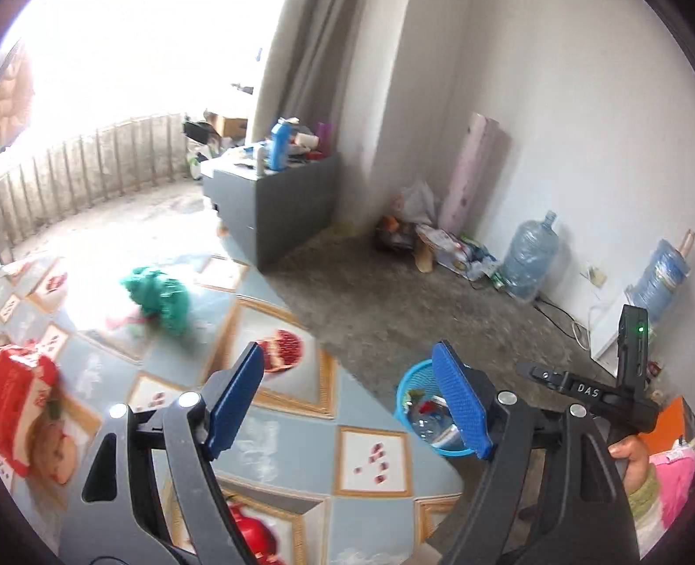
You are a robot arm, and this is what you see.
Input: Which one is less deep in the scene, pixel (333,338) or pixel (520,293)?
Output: That's pixel (333,338).
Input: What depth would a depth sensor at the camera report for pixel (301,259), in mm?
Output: Close to 1185 millimeters.
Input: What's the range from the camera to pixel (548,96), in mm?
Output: The depth is 875 millimeters.
